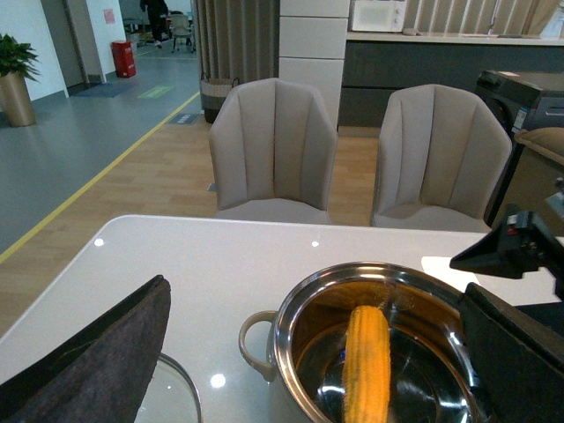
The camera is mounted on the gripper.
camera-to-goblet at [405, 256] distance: not in view
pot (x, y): [286, 353]
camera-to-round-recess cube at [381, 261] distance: round-recess cube not visible
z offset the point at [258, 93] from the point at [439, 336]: 95 centimetres
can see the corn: yep
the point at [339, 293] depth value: 43 centimetres
